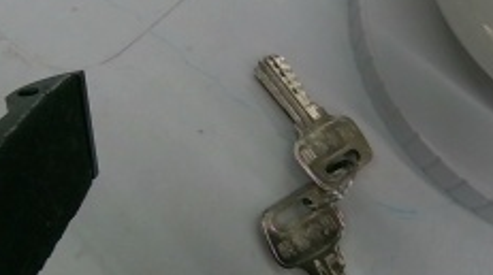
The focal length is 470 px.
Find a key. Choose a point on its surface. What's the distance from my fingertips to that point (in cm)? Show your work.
Where the fingertips would meet: pixel (298, 96), depth: about 11.2 cm
Key: pixel (334, 150), depth: about 15.7 cm
Ahead = object depth - fingertip depth = 15.7 - 11.2 = 4.5 cm
Right of the fingertips: about 1.5 cm
Down from the fingertips: about 2.1 cm
Distance = sqrt(ahead^2 + right^2 + down^2) = sqrt(4.5^2 + 1.5^2 + 2.1^2) = 5.2 cm
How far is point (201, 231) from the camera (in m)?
0.150
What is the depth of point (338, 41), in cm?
18.1
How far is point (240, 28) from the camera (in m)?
0.182
